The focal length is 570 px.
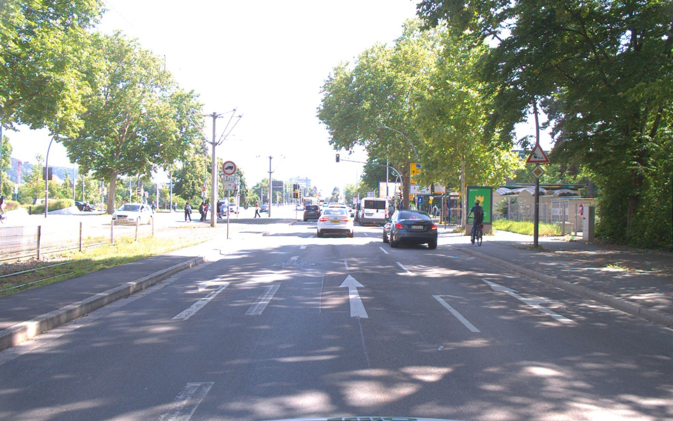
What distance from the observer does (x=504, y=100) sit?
63.3 ft

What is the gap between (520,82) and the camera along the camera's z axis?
68.0ft

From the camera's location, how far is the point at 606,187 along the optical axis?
80.5ft

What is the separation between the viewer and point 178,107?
6200 centimetres

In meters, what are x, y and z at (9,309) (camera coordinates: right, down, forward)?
(-4.57, 1.34, 7.78)

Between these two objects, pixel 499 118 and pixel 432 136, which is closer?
pixel 499 118

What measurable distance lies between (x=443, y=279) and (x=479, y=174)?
70.9 ft

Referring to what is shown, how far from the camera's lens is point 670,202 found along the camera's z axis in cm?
1828

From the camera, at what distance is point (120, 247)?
19.2 metres

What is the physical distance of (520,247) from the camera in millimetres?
20767

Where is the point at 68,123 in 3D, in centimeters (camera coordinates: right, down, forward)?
(-1635, -476, 3384)

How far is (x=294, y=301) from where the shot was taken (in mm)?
9219

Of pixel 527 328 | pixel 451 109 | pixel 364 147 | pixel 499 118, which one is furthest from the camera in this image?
pixel 364 147

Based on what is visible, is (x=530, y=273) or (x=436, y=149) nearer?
(x=530, y=273)

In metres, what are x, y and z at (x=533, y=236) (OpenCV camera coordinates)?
(9.34, 1.37, 27.63)

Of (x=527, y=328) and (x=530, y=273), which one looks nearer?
(x=527, y=328)

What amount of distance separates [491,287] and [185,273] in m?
6.91

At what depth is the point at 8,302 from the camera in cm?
835

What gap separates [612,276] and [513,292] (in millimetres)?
2984

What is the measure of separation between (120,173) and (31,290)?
2122 inches

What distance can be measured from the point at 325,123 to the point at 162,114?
659 inches

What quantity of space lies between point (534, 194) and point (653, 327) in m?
36.3

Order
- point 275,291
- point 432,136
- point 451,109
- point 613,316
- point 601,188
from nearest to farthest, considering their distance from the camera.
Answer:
1. point 613,316
2. point 275,291
3. point 601,188
4. point 432,136
5. point 451,109
